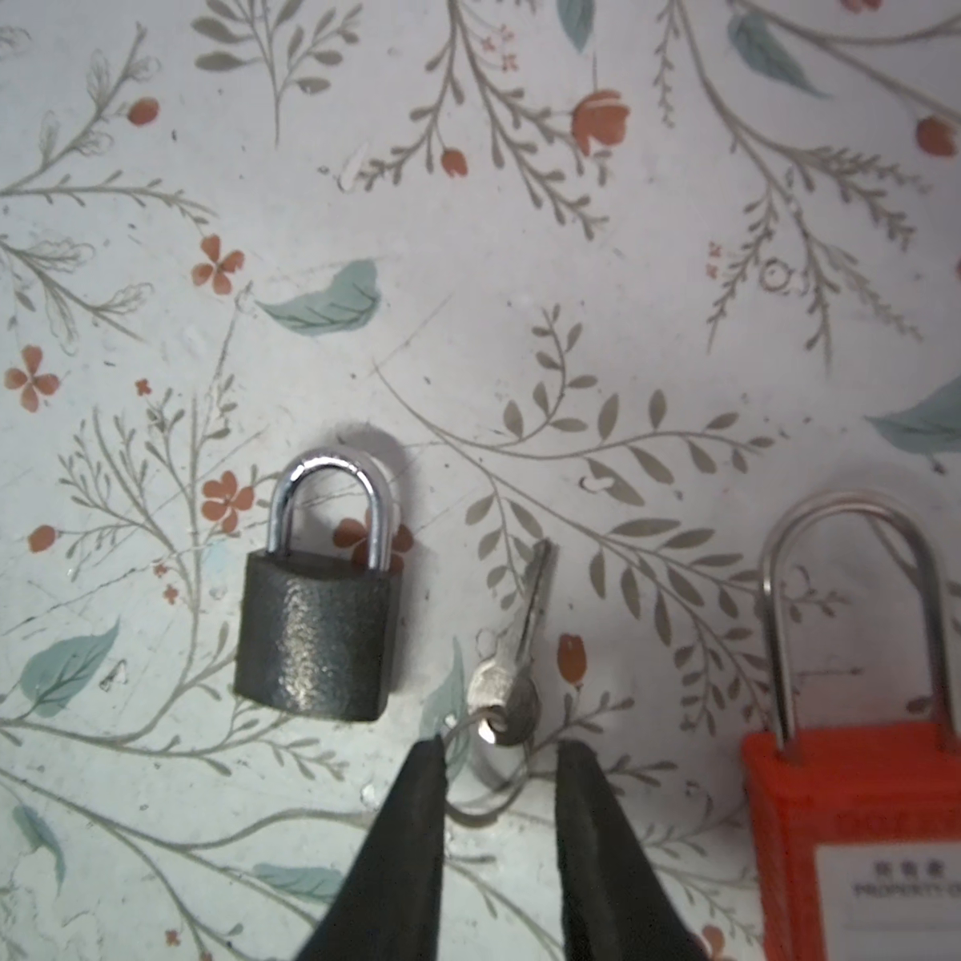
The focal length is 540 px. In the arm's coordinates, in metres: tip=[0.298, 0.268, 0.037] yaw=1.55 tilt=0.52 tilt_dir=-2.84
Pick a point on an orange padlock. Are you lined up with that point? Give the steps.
Orange padlock: at (890, 831)
Going straight down, the gripper lands at: (512, 722)
Offset right in the image ≈ 0.063 m
Offset up in the image ≈ -0.004 m
Image right, in the arm's axes = (cos(yaw), sin(yaw)) = (cos(1.55), sin(1.55)) = (0.021, 1.000)
Image up, in the arm's axes = (-sin(yaw), cos(yaw)) = (-1.000, 0.021)
Move = offset right × image right + offset up × image up = 0.063 × (0.021, 1.000) + (-0.004) × (-1.000, 0.021) = (0.005, 0.063) m
New position = tip + move = (0.298, 0.268) + (0.005, 0.063) = (0.303, 0.331) m
Distance to move = √(0.005² + 0.063²) = 0.063 m
Lined up (within 0.02 m)? 0.063 ≥ 0.02, so no
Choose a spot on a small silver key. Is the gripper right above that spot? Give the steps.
Small silver key: at (520, 657)
Going straight down, the gripper lands at: (512, 722)
Offset right in the image ≈ 0.002 m
Offset up in the image ≈ 0.013 m
Image right, in the arm's axes = (cos(yaw), sin(yaw)) = (cos(1.55), sin(1.55)) = (0.021, 1.000)
Image up, in the arm's axes = (-sin(yaw), cos(yaw)) = (-1.000, 0.021)
Move = offset right × image right + offset up × image up = 0.002 × (0.021, 1.000) + 0.013 × (-1.000, 0.021) = (-0.013, 0.002) m
New position = tip + move = (0.298, 0.268) + (-0.013, 0.002) = (0.285, 0.270) m
Distance to move = √((-0.013)² + 0.002²) = 0.013 m
Lined up (within 0.02 m)? 0.013 < 0.02, so yes
